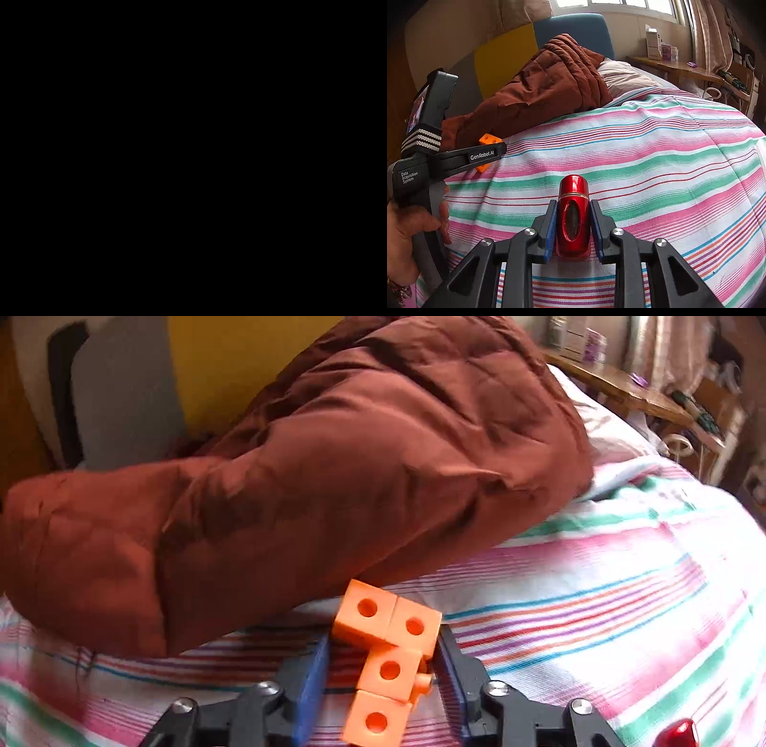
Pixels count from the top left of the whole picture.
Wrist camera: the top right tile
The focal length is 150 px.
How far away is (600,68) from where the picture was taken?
367 millimetres

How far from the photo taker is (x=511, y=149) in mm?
210

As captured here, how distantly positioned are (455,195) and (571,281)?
0.656 ft

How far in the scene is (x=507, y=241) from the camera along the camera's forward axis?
0.073 meters

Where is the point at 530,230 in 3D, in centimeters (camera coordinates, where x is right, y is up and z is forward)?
(-2.6, -3.9, 7.9)

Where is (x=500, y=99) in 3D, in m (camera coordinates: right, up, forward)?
(-0.129, 0.117, 0.217)

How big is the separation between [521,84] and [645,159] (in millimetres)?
274

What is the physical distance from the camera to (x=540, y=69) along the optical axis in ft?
0.879

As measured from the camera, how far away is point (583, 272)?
8.7 cm

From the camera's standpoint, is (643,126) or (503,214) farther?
(643,126)

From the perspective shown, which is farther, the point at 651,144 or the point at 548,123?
the point at 548,123

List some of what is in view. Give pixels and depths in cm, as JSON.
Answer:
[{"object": "striped sheet", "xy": [659, 165], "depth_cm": 13.7}, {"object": "wooden side table", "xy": [678, 68], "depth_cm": 41.1}, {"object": "orange toy", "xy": [487, 140], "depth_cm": 20.4}, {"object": "glossy red capsule-shaped bottle", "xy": [574, 217], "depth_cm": 10.4}]

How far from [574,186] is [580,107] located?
18.3 cm

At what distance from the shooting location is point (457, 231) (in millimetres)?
123

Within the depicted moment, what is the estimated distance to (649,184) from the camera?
0.414 feet

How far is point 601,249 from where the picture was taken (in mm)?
70

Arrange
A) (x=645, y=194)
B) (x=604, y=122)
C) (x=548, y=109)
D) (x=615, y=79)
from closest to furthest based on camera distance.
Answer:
1. (x=645, y=194)
2. (x=604, y=122)
3. (x=548, y=109)
4. (x=615, y=79)
